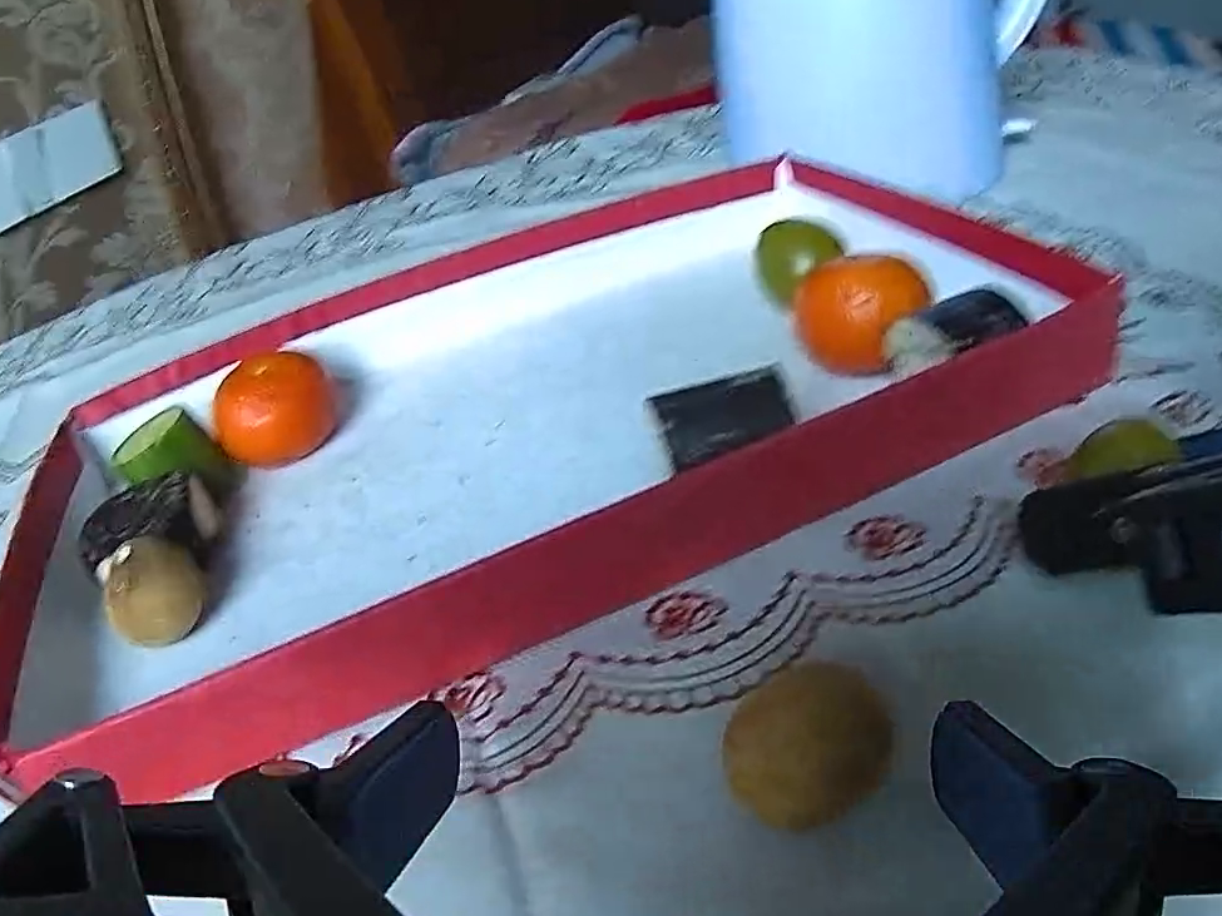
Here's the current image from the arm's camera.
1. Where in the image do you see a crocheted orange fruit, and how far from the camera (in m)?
I can't see the crocheted orange fruit here.
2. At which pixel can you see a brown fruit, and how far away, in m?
805,742, 0.15 metres
